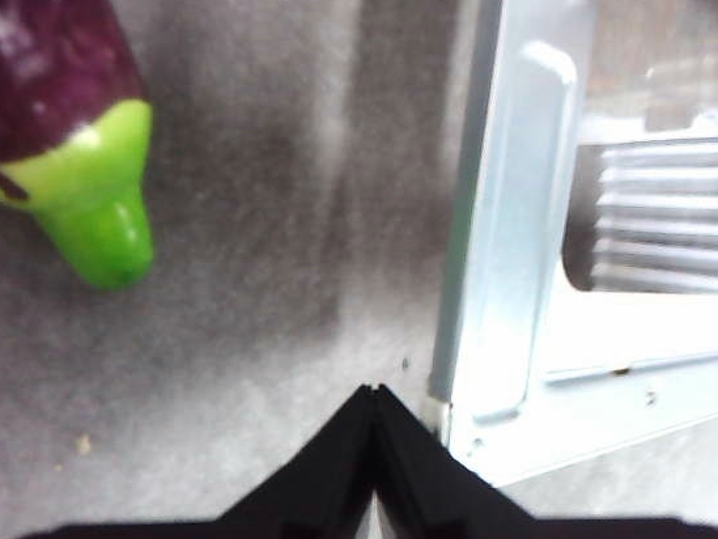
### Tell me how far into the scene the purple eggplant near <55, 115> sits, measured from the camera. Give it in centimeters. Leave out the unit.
8.0

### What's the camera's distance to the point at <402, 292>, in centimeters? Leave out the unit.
16.7

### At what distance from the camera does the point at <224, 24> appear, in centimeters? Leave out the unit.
12.2

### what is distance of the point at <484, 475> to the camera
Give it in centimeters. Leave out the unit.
11.5

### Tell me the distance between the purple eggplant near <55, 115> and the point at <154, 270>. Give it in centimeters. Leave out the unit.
4.7

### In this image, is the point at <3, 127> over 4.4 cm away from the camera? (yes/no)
yes

